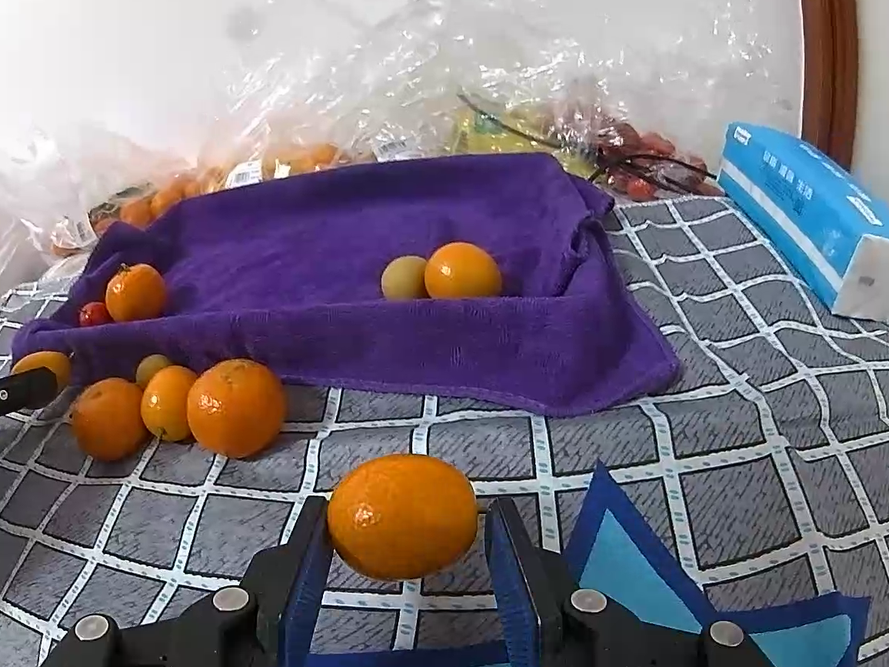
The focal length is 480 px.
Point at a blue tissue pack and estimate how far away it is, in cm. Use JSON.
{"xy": [770, 169], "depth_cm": 21.0}
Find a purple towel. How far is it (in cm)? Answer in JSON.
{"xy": [270, 270], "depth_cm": 29.8}
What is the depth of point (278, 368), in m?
0.206
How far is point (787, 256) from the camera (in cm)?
21.2
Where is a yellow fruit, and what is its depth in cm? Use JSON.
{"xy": [163, 405], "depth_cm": 18.7}
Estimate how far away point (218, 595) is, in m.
0.076
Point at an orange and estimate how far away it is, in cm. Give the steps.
Location: (402, 517)
Endpoints: (327, 517), (477, 517)
Apparent size = 477 - 327 = 150 px
Actual size ≈ 3.5 cm
Distance from the camera = focal length * actual size / apparent size = 480 * 3.5 / 150 = 11.2 cm
